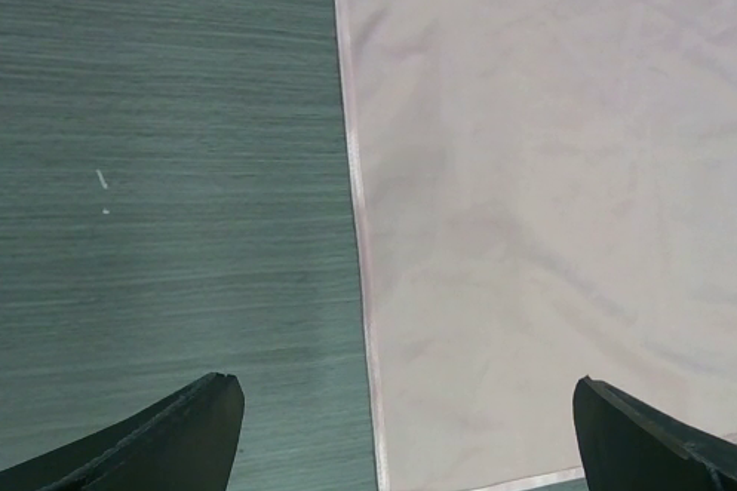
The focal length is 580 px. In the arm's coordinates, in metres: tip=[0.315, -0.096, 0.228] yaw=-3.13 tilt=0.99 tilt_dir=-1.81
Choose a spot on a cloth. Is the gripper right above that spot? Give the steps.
Cloth: pixel (601, 152)
Going straight down, the gripper lands at: (285, 371)
Offset right in the picture: about 0.229 m
Offset up in the picture: about 0.161 m
Picture right, in the arm's axes = (cos(yaw), sin(yaw)) = (cos(-3.13), sin(-3.13)) = (-1.000, -0.012)
Picture up, in the arm's axes = (-sin(yaw), cos(yaw)) = (0.012, -1.000)
Move = offset right * picture right + offset up * picture up = 0.229 * (-1.000, -0.012) + 0.161 * (0.012, -1.000) = (-0.227, -0.164) m
New position = tip + move = (0.315, -0.096) + (-0.227, -0.164) = (0.088, -0.260) m
Length of the move = sqrt((-0.227)^2 + (-0.164)^2) = 0.280 m
Lined up (within 0.02 m)? 0.280 >= 0.02, so no
